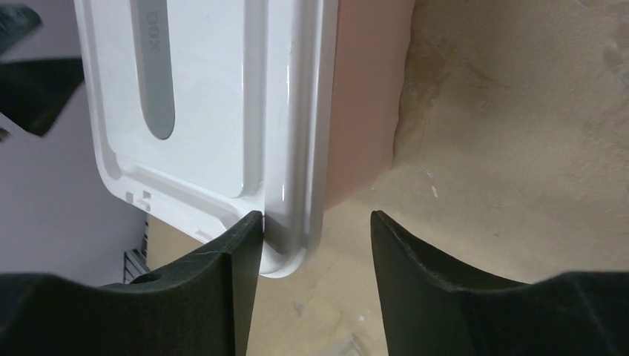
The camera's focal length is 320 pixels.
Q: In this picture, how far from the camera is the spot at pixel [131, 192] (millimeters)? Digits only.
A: 217
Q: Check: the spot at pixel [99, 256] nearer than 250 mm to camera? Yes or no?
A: no
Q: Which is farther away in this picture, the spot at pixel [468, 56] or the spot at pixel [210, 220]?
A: spot at pixel [468, 56]
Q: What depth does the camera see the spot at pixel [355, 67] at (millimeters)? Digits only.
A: 174
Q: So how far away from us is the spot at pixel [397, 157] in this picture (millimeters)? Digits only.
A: 268
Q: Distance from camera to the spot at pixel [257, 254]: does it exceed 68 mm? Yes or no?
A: yes
